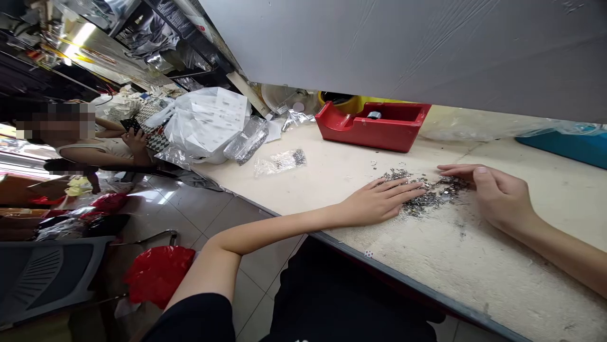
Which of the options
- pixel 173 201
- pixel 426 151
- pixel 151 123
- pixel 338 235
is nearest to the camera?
pixel 338 235

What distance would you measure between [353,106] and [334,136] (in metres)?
0.117

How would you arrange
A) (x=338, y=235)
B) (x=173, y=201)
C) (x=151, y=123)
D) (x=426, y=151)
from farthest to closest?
(x=173, y=201) → (x=151, y=123) → (x=426, y=151) → (x=338, y=235)

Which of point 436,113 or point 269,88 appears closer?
point 436,113

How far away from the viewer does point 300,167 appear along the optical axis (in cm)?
39.0

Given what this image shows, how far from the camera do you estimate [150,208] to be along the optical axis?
1.916 m

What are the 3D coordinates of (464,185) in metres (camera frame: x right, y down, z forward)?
(0.272, 0.034, 0.259)

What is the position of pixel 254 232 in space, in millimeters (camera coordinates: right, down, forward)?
(-90, 140, 255)

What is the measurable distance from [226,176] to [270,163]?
15.9cm

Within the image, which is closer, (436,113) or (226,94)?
(436,113)

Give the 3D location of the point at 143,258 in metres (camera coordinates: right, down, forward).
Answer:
(-1.274, 0.903, 1.161)

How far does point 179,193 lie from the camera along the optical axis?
1770mm

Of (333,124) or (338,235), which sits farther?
(333,124)

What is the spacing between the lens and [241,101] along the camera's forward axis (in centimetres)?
41.4

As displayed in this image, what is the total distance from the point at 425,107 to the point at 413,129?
5.3cm

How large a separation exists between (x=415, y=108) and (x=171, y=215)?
7.658 ft

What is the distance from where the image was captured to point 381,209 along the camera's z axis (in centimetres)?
25.3

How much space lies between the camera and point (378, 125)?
0.272 metres

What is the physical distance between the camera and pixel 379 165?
0.327 meters

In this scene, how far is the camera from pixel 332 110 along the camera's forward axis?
1.123ft

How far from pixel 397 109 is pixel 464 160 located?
0.178 meters

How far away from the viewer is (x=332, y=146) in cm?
39.3

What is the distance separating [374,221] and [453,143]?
264mm
